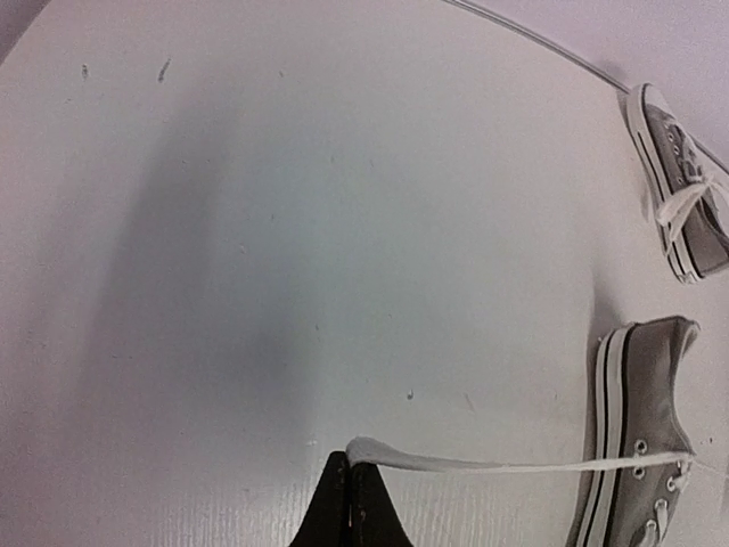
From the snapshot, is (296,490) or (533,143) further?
(533,143)

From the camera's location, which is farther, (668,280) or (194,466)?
(668,280)

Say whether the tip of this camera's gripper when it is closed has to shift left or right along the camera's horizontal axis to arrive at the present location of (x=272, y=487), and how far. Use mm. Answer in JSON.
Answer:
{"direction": "left", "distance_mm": 41}

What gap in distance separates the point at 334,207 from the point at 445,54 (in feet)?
0.630

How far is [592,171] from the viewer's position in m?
0.309

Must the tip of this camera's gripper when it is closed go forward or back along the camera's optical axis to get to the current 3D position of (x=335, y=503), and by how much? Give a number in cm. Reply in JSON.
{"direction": "back", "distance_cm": 2.6}

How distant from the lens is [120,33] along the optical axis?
0.223 m

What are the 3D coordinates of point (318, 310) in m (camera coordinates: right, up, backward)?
(-0.019, -0.023, -0.204)

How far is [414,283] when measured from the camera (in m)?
0.224

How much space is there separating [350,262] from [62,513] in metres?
0.216

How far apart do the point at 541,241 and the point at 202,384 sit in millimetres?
242

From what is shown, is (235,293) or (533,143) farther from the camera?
(533,143)

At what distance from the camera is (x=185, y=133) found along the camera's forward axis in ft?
0.700

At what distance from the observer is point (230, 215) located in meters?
0.206

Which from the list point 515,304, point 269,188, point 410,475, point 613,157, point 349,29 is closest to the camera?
point 410,475

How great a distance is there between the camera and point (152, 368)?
172mm

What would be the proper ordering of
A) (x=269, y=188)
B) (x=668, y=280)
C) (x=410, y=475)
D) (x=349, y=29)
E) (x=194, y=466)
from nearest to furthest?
(x=194, y=466), (x=410, y=475), (x=269, y=188), (x=349, y=29), (x=668, y=280)

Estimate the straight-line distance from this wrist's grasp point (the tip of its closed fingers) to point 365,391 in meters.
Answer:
0.105

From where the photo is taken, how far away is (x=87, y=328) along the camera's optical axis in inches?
6.58

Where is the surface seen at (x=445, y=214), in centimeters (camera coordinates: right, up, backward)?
(5.9, 3.3, -24.5)

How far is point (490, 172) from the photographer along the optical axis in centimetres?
26.7

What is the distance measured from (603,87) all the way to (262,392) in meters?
0.487

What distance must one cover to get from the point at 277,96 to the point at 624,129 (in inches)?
15.26

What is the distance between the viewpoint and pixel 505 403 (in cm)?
21.7

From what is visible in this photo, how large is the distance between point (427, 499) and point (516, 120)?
0.294m

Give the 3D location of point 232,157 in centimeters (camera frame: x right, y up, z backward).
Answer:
(-7.2, 6.4, -21.7)

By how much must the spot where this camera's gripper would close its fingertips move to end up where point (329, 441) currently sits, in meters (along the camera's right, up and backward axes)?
(-0.013, -0.038, -0.091)
